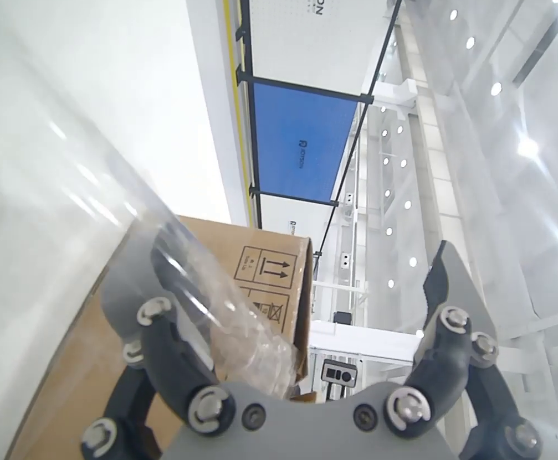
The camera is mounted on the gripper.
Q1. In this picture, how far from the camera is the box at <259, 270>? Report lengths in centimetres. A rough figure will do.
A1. 23 centimetres.

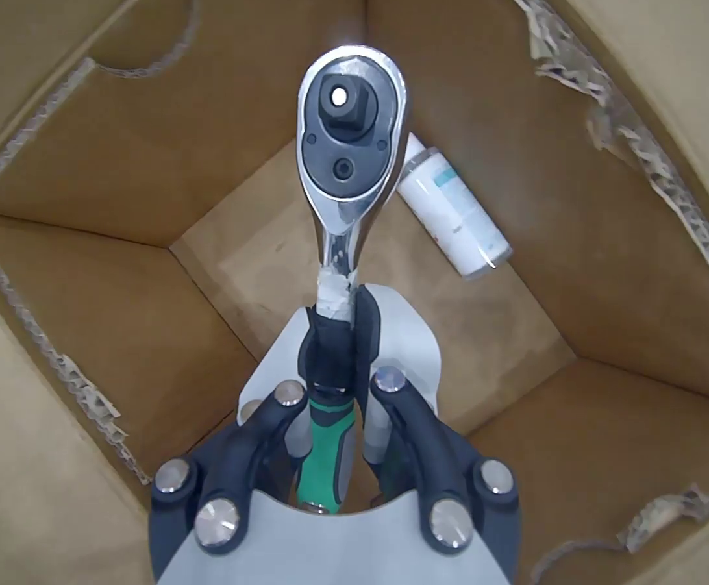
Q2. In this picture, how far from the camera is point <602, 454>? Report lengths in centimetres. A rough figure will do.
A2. 16 centimetres.

